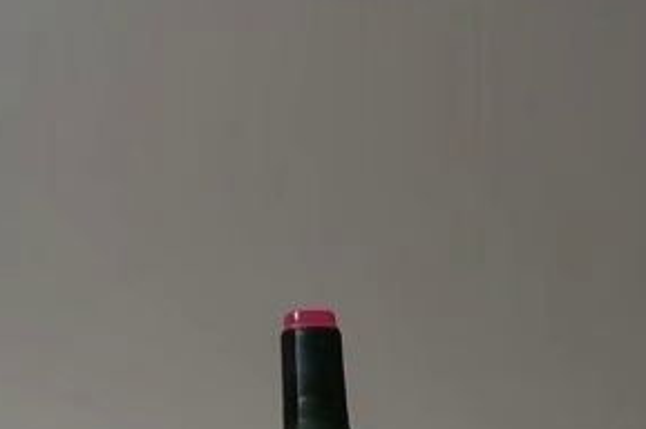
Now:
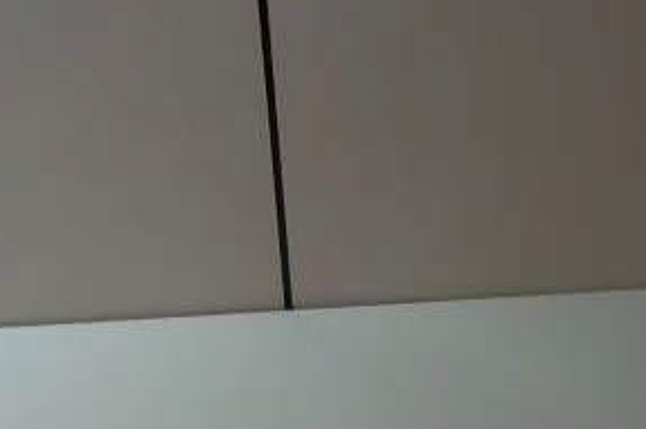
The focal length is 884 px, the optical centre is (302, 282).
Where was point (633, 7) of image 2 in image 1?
out of view
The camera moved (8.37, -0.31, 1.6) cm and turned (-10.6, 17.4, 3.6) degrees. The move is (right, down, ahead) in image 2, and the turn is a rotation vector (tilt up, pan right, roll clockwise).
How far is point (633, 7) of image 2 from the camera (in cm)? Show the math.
In image 1: out of view, so can't triangulate
Depth by eye ≈ 39.9 cm
